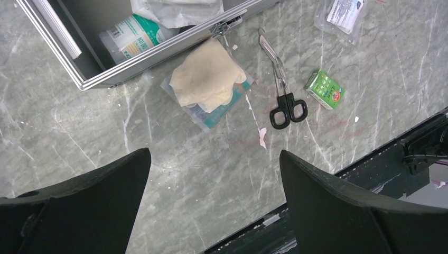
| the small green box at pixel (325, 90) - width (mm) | 37 |
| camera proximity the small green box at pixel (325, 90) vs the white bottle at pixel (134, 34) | white bottle |
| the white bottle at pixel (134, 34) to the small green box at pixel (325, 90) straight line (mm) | 264 |
